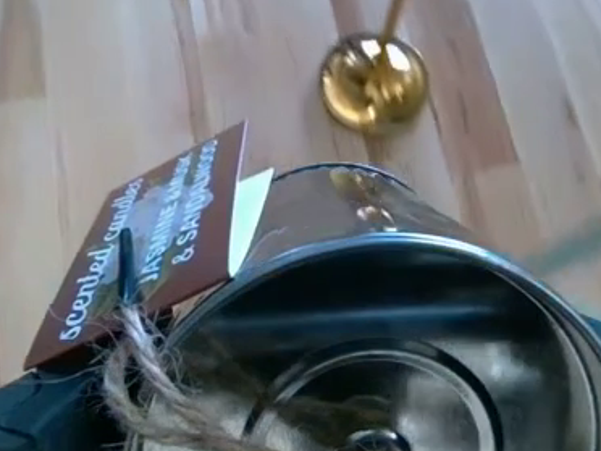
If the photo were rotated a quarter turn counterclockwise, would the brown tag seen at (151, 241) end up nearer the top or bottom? Bottom
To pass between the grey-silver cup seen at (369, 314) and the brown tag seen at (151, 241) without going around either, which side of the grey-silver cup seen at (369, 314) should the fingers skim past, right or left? Left
